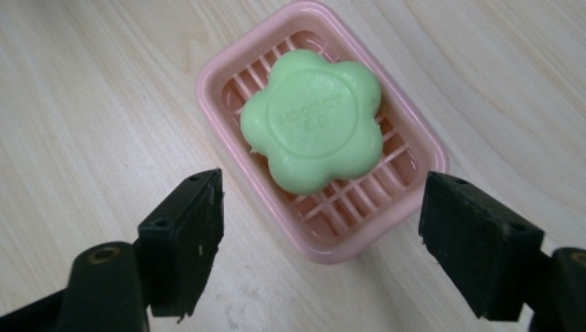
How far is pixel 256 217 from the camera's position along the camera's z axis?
0.177 m

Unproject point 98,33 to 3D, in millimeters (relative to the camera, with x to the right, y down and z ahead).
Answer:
(-134, -91, 206)

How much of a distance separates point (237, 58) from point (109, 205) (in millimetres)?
122

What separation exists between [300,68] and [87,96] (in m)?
0.158

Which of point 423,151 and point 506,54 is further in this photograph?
point 506,54

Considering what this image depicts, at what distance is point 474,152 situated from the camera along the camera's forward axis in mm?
167

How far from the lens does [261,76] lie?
168mm

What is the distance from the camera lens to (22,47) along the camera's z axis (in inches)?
8.30

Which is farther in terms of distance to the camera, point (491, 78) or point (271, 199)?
point (491, 78)

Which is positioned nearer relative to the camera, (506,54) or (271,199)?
(271,199)

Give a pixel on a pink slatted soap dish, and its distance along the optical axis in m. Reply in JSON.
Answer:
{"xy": [228, 68], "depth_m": 0.158}

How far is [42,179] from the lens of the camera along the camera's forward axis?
0.196 metres

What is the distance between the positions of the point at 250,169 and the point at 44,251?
0.153m

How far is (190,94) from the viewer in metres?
0.192

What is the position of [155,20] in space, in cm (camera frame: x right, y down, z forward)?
(-9.3, -9.8, 20.2)

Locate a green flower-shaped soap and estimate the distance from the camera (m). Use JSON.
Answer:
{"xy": [314, 118], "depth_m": 0.127}

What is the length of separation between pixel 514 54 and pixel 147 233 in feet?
0.673

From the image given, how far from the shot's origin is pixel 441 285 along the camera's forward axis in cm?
16.1

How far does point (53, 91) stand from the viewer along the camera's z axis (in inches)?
8.02
